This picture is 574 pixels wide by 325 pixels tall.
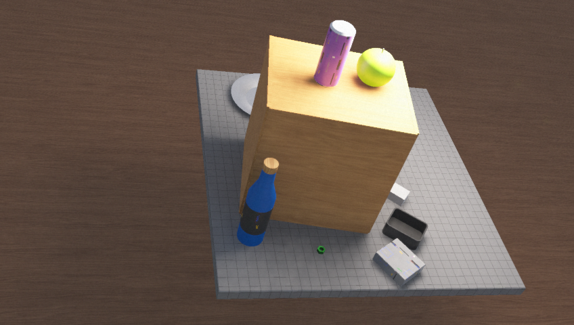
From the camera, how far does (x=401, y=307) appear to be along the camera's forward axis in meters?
2.464

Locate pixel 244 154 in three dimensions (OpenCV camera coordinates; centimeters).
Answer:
(-10.4, -2.1, 151.4)

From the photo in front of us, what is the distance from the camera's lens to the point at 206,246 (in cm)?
246.1

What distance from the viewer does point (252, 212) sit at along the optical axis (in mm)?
1278

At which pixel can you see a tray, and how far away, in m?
[405, 228], 1.492 m

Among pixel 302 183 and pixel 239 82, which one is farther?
pixel 239 82

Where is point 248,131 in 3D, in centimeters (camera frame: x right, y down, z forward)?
(-9.6, -7.6, 152.2)

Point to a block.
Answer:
(398, 194)

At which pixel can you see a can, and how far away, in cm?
[334,53], 122.2 cm

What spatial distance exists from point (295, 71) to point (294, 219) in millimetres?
343

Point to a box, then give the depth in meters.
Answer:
(399,262), 1.378 meters

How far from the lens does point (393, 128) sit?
1234 millimetres

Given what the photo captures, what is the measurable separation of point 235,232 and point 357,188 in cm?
28.7

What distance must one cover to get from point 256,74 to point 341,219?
566 millimetres

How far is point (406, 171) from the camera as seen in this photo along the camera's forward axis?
1.648 m

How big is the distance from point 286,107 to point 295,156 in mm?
121

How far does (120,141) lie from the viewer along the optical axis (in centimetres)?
276.7

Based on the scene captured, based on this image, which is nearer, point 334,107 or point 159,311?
point 334,107

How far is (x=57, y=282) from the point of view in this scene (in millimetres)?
2201

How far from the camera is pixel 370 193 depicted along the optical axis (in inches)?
53.49

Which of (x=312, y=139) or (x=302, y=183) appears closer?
(x=312, y=139)
